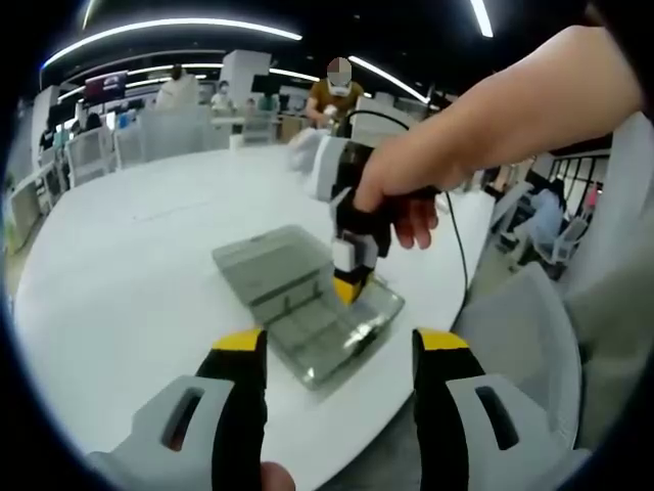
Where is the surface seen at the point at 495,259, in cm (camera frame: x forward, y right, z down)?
(229.5, 209.1, 27.6)

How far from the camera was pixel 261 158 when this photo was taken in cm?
88.3

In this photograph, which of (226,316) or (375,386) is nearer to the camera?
(375,386)

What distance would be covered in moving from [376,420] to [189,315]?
26.1 cm

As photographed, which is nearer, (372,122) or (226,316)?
(226,316)

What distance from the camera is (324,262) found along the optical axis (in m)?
0.334

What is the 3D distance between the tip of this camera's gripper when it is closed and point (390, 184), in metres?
0.116

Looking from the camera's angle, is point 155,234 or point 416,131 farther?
point 155,234

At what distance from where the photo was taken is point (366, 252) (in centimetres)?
20.6

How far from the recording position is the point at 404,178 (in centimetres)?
16.3

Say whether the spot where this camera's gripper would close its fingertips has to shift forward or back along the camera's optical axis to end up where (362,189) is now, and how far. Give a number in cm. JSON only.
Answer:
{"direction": "forward", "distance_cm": 6.3}

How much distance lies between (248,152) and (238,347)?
1.054 metres

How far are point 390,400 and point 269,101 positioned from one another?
4347 millimetres

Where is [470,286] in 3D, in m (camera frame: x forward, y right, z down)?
(0.397, 0.290, 0.105)

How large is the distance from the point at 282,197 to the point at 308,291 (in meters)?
0.343

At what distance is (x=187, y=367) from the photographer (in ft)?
0.553

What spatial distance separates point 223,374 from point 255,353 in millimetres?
19

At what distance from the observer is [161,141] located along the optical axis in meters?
0.756

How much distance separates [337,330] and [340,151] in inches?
8.41

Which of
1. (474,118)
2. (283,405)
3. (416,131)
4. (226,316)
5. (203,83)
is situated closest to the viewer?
(474,118)

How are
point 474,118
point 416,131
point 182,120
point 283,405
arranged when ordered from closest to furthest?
point 474,118 < point 416,131 < point 283,405 < point 182,120

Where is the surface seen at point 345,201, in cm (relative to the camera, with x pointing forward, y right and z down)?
(19.4, 0.9, -3.4)

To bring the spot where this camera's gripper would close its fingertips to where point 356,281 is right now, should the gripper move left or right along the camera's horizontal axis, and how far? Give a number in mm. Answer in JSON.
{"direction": "right", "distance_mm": 23}

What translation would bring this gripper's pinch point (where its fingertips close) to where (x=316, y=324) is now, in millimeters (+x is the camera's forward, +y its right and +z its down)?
(144, -23, 62)

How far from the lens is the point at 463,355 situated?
7.2 centimetres

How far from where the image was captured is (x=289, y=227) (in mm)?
379

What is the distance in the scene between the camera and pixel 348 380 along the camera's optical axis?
0.209 m
